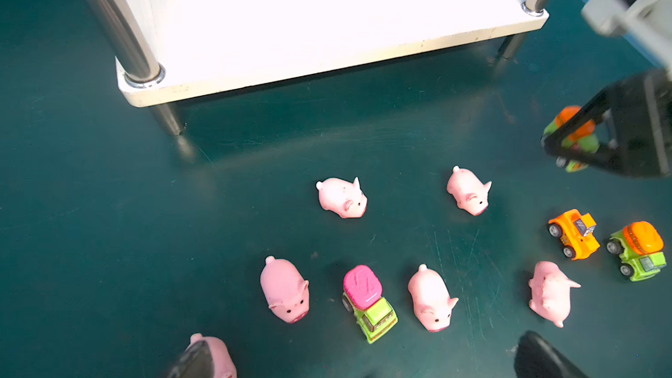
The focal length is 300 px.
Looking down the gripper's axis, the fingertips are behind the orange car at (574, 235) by 18cm.
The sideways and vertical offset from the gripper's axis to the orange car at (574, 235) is 22cm right and 10cm down.
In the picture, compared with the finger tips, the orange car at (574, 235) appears higher.
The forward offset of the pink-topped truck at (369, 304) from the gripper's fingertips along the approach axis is 10cm.
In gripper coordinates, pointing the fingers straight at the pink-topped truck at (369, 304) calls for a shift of 1cm right and 10cm down.
